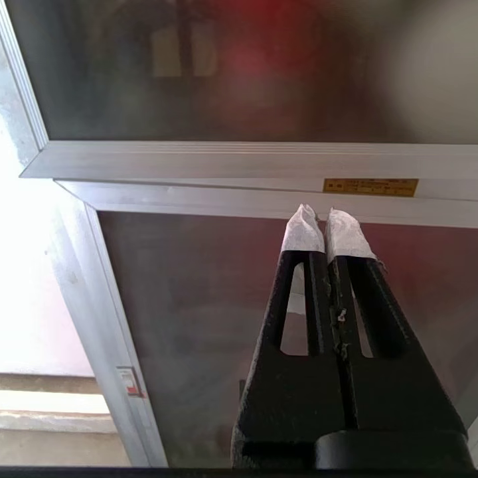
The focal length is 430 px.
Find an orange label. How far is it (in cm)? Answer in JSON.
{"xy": [370, 186], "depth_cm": 39.5}
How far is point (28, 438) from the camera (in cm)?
107.1
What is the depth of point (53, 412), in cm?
104.1
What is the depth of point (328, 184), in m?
0.393
